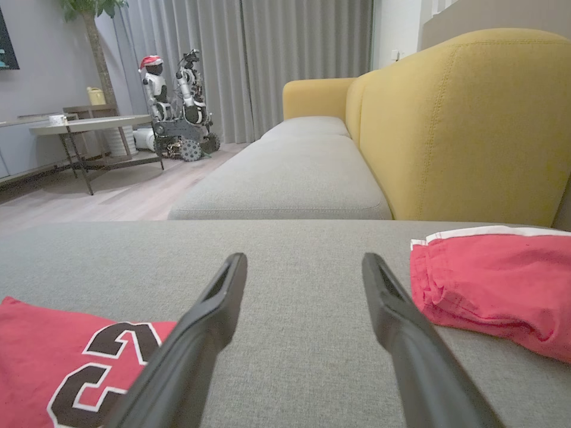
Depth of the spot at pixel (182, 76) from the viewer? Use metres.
around 2.777 m
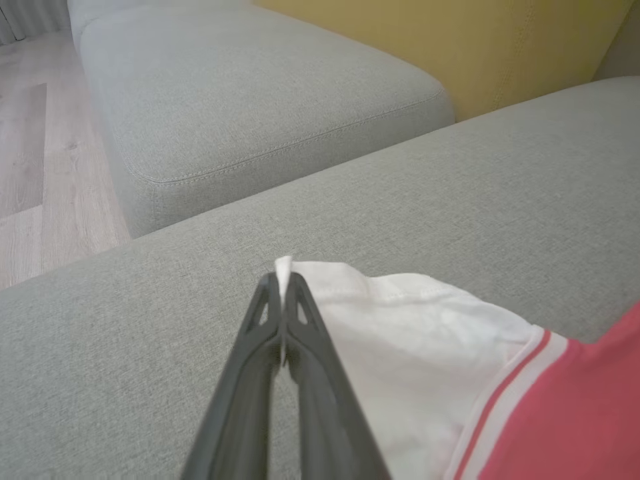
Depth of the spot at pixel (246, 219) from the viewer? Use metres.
around 0.283 m
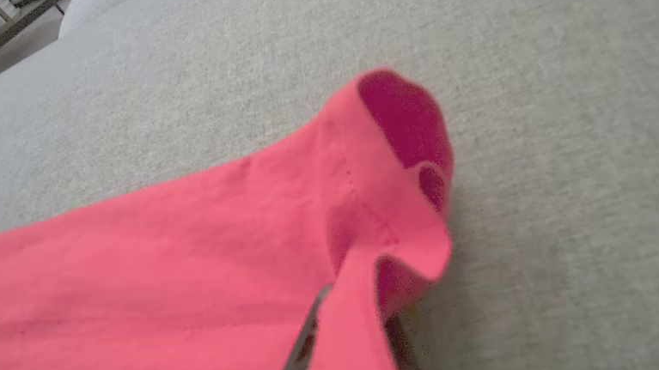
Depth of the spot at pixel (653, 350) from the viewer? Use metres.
around 0.071 m
